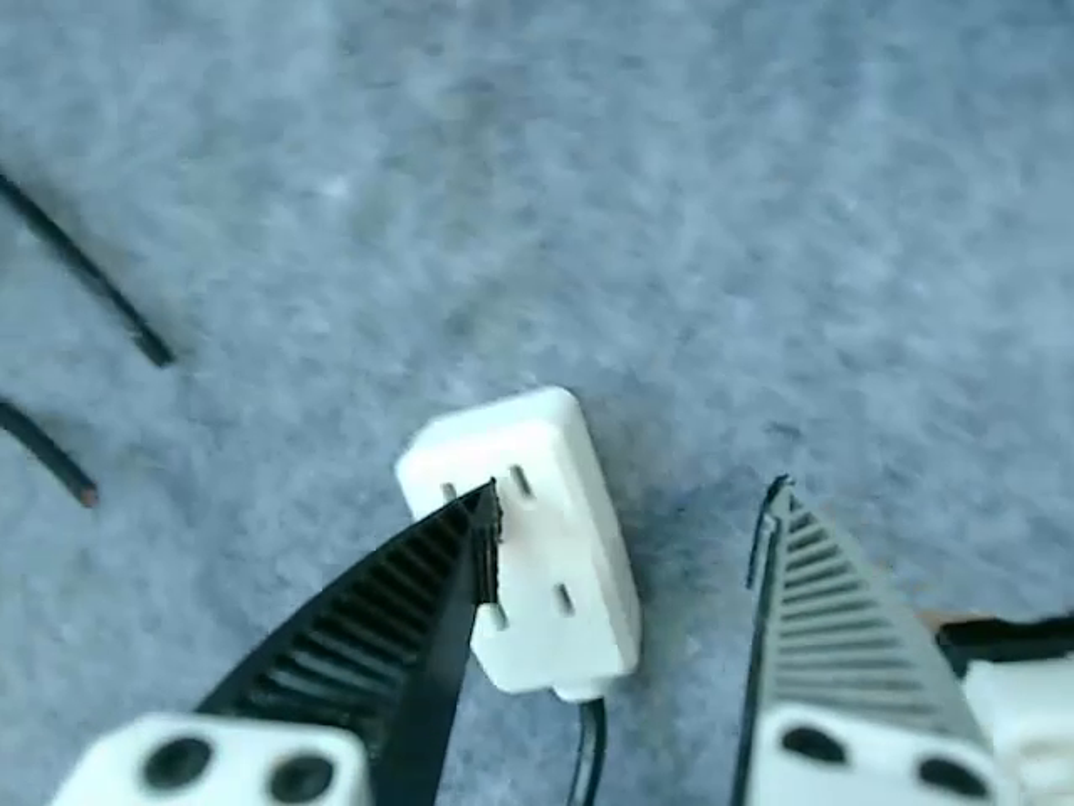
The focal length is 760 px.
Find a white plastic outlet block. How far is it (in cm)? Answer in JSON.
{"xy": [546, 523], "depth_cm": 12.6}
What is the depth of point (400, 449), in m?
0.143
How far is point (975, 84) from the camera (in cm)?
10.8
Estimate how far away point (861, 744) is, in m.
0.074
